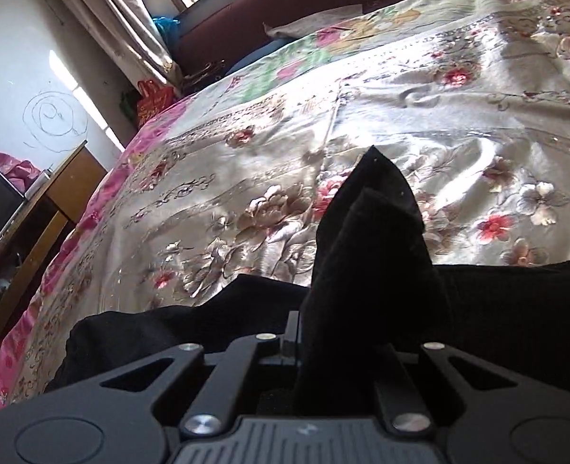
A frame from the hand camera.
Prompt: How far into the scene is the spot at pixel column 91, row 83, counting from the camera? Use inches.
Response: Looks like 84.9 in.

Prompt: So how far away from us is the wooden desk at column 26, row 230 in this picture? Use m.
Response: Depth: 1.291 m.

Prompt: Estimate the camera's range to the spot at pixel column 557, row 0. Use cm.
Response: Its depth is about 41.5 cm.

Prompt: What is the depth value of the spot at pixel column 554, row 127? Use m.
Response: About 0.305 m.

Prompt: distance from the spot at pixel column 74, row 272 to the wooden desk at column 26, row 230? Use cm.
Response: The distance is about 86.1 cm.

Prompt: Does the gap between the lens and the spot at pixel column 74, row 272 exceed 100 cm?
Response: No

